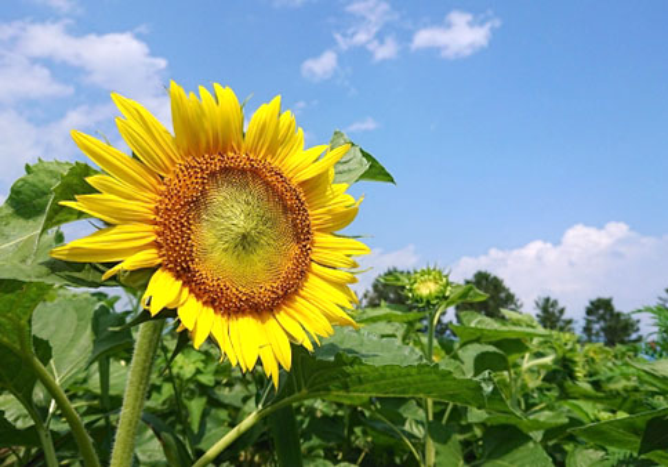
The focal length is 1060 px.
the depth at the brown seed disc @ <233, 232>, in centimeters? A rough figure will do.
Looks like 69 centimeters.
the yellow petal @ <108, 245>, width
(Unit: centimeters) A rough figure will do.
About 2 centimeters.
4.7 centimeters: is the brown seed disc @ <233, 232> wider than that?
yes
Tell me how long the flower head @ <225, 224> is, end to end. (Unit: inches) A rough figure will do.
Around 9 inches long.
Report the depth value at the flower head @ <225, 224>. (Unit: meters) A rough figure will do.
Estimated at 0.69 meters.
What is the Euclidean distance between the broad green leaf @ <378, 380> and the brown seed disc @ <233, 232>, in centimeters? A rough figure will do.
About 14 centimeters.
